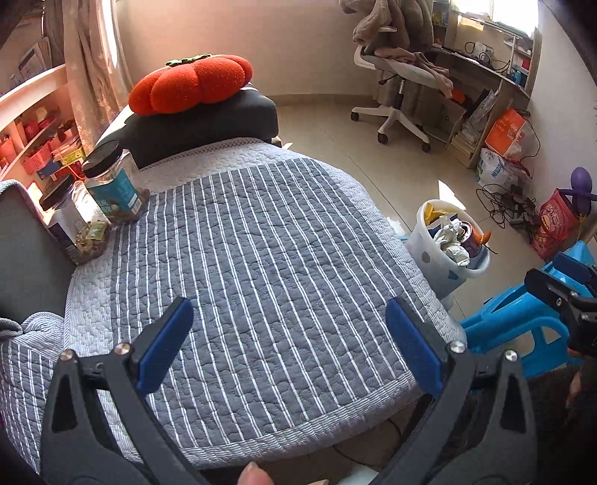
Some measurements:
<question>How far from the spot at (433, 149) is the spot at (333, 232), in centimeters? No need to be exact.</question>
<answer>around 136 centimetres</answer>
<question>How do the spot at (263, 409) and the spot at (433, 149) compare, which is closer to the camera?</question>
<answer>the spot at (263, 409)</answer>
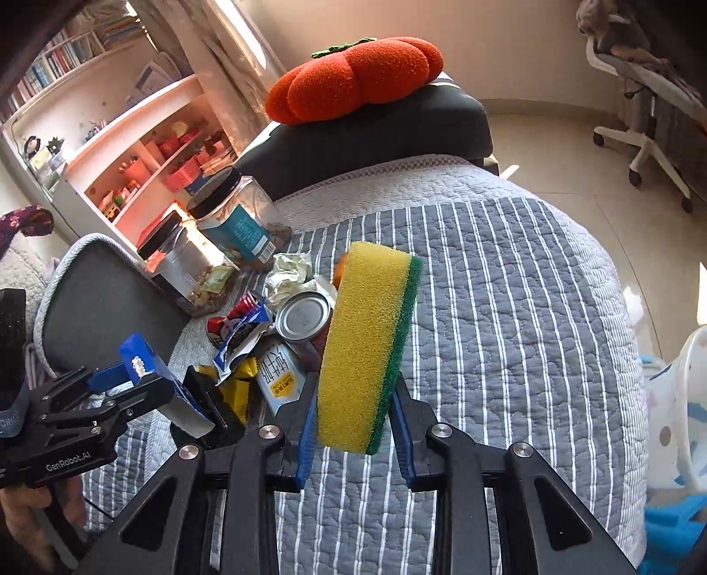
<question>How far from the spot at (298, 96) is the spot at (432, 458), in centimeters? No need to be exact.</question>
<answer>around 50 centimetres</answer>
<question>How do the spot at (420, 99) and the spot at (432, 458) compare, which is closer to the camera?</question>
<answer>the spot at (432, 458)</answer>
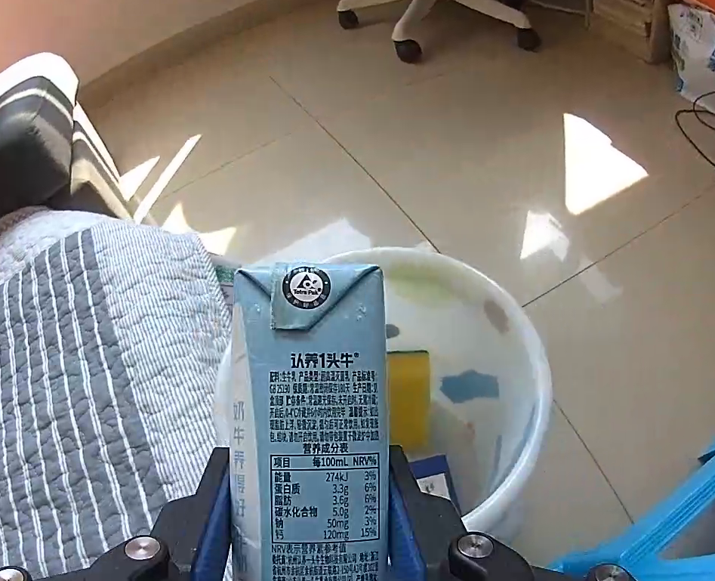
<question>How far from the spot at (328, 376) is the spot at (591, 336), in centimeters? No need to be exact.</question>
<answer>around 58 centimetres</answer>
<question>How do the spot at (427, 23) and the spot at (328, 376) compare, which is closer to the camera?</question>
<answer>the spot at (328, 376)</answer>
